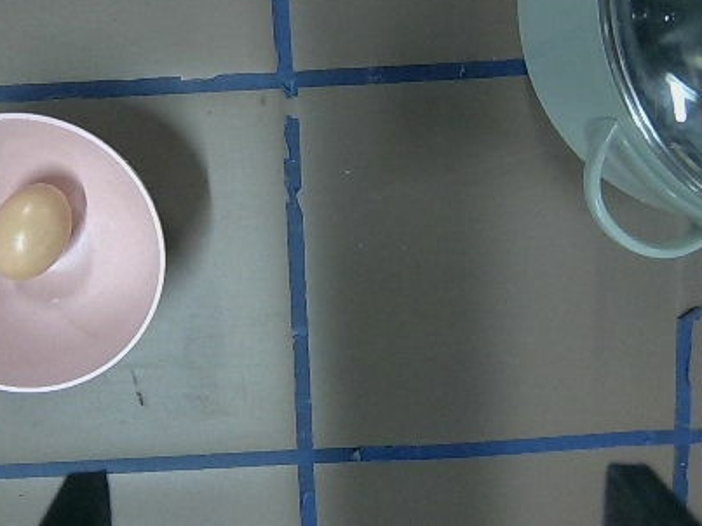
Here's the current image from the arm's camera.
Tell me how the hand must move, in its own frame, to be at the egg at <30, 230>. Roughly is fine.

left by 16cm / up by 1cm / forward by 29cm

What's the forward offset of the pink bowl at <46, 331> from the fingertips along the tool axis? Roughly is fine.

around 31cm

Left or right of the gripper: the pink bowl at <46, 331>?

left

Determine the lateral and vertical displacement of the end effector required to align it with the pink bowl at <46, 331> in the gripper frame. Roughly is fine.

left by 16cm / down by 5cm

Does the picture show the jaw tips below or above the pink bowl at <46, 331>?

below

